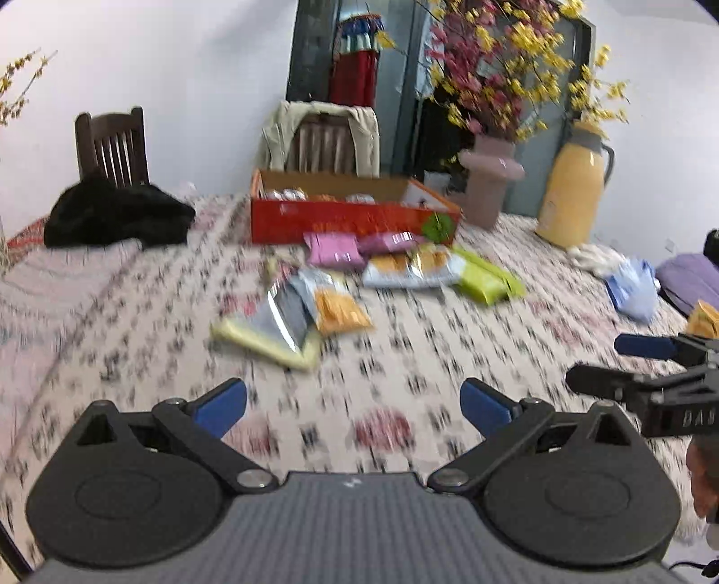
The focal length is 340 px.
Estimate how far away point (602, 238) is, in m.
1.908
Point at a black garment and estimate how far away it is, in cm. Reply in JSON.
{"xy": [93, 214], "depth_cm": 37.3}
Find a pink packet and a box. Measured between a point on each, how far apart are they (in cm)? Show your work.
Pink packet: at (378, 244), depth ≈ 42.4 cm
Box: at (278, 222), depth ≈ 44.4 cm
Difference in the image plane ≈ 13.8 cm
Depth difference = 44.4 - 42.4 = 2.0 cm
Total distance = sqrt(difference in the image plane^2 + depth difference^2) = sqrt(13.8^2 + 2.0^2) = 13.9 cm
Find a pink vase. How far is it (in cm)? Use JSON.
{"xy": [490, 165], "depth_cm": 60.6}
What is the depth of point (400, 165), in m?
2.070
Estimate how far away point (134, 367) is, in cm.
22.8
